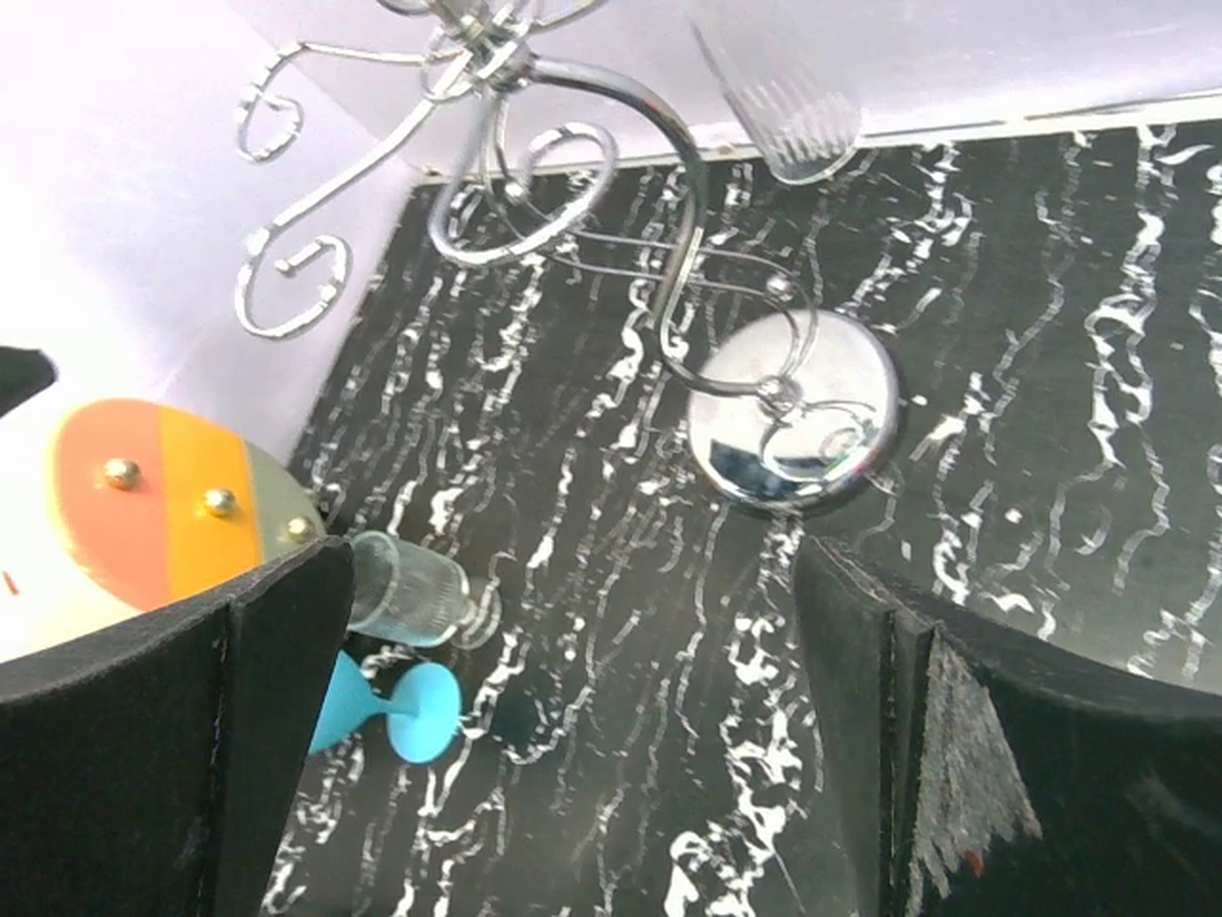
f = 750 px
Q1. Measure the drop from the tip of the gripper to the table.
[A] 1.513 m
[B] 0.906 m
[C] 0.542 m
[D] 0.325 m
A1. [D]

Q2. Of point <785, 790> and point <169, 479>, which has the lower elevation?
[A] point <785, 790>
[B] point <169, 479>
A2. [A]

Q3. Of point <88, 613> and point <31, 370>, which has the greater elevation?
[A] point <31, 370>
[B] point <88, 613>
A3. [A]

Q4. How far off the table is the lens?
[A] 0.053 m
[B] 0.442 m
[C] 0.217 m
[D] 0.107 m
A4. [B]

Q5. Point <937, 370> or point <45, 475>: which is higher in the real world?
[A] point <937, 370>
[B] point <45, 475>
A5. [B]

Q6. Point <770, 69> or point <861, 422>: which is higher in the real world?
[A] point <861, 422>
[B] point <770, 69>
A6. [B]

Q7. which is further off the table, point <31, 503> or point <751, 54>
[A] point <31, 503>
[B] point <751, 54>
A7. [A]

